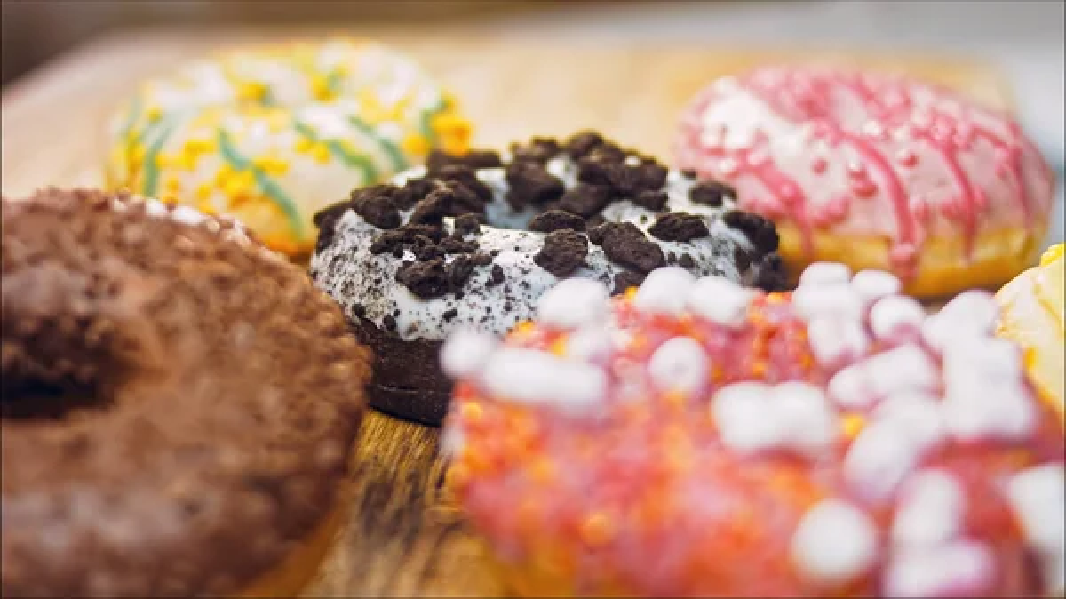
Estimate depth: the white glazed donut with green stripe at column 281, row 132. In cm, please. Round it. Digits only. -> 43
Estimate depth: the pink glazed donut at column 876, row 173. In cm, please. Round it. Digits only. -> 41
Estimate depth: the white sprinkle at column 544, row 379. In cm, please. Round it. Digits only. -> 29
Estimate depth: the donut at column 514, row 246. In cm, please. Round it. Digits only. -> 36
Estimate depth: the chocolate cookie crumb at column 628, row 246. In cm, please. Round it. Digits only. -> 35
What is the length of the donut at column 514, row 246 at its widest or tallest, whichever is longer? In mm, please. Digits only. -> 83
